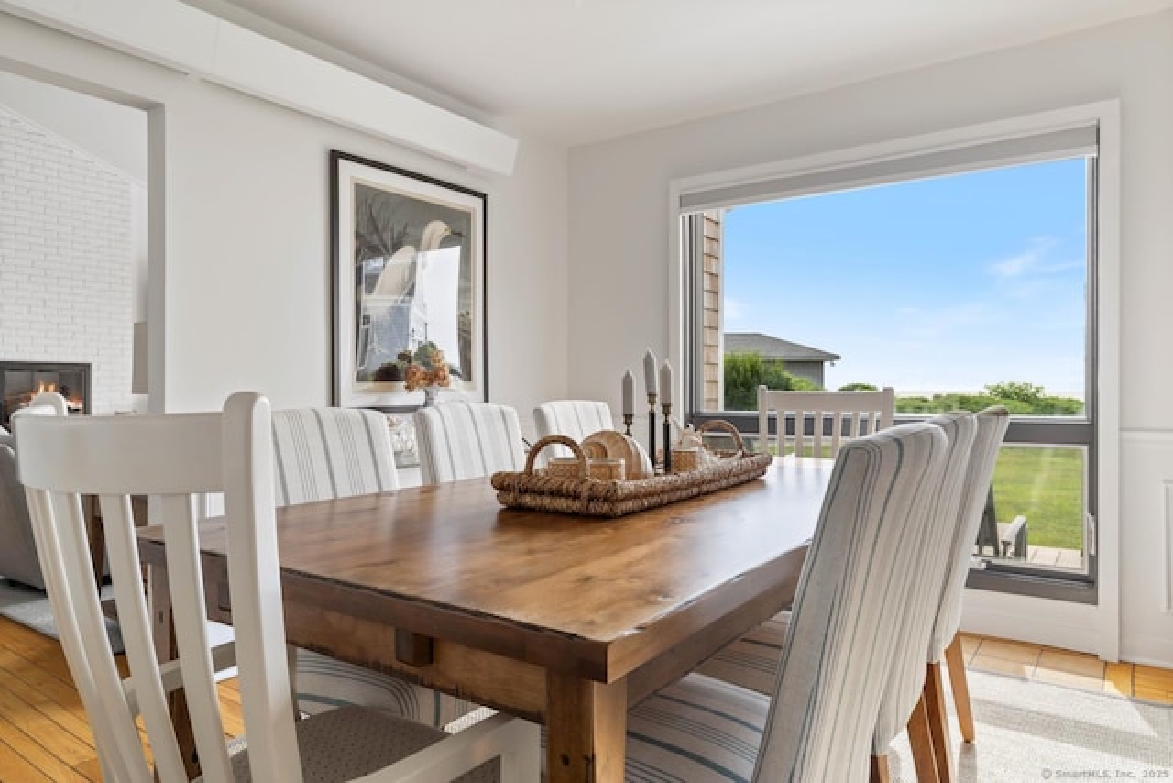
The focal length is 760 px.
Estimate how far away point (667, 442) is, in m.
1.935
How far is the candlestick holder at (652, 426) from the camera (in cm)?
194.9
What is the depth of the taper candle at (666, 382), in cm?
183.8
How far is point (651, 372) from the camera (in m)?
1.777
